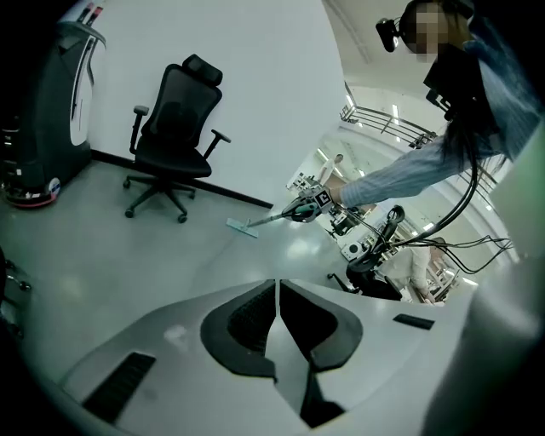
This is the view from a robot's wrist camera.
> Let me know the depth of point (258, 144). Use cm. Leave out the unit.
136.4
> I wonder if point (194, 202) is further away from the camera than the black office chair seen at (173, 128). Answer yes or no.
yes
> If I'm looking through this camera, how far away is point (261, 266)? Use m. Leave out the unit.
1.097
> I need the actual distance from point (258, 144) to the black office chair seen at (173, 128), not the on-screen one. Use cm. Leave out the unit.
88.6
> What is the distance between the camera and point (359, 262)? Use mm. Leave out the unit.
1152
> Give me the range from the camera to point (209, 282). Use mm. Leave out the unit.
708
